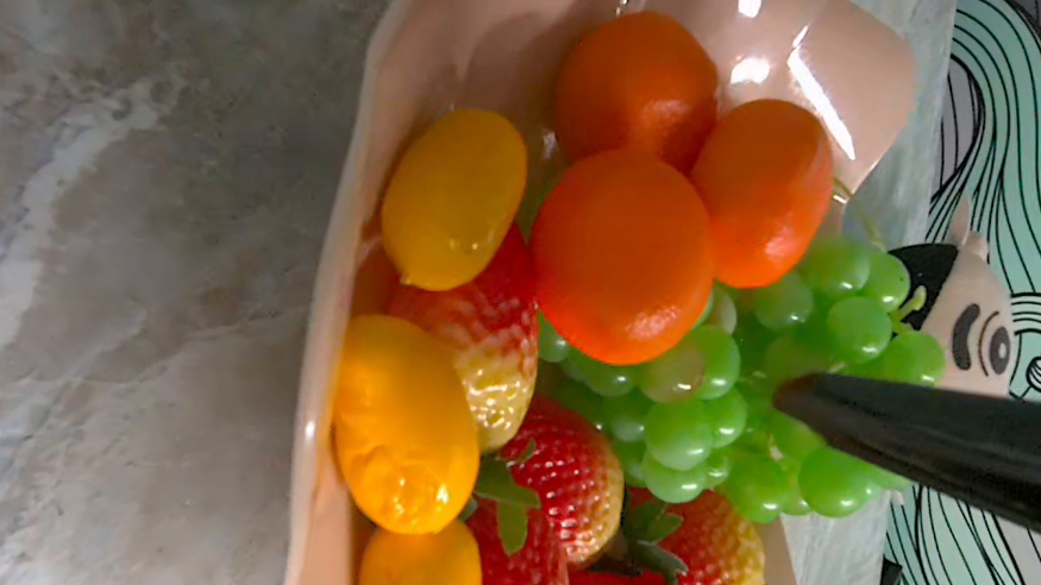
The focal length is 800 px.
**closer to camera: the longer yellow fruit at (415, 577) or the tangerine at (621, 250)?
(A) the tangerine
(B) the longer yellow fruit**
B

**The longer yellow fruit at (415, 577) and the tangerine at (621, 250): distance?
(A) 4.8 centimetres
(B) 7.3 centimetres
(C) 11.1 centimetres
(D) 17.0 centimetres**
B

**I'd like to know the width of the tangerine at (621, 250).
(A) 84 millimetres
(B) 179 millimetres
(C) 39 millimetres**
C

